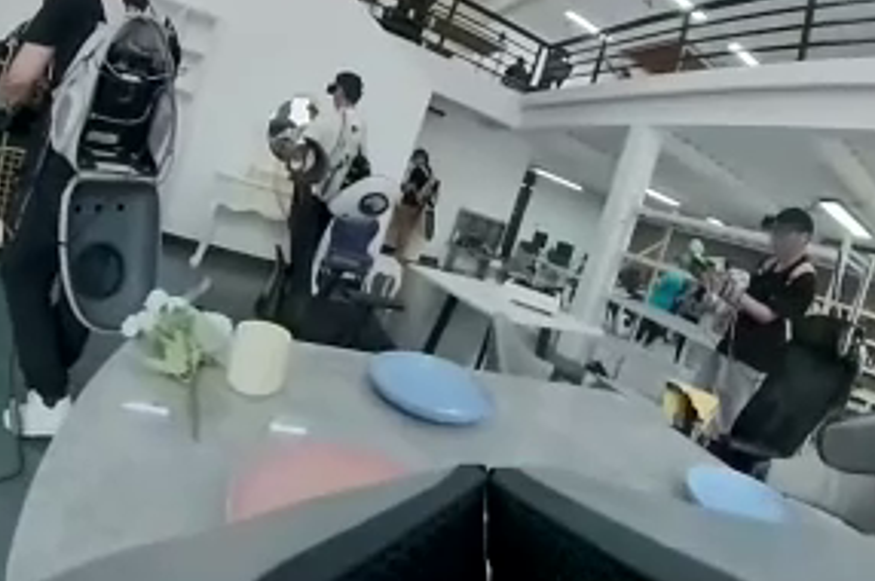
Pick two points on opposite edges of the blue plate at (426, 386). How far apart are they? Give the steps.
Real size ≈ 24.2 cm
Opposite edges: (370, 369), (492, 409)
Size in pixels = sqrt((492 - 370)^2 + (409 - 369)^2) = 128 px
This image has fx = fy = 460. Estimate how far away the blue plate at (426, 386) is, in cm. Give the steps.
Depth = focal length * real size / size in pixels = 460 * 24.2 / 128 = 87.0 cm
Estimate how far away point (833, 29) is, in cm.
295.8
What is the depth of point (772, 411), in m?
1.673
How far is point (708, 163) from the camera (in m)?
5.099
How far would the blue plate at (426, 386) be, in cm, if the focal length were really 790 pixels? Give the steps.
Depth = focal length * real size / size in pixels = 790 * 24.2 / 128 = 149.4 cm
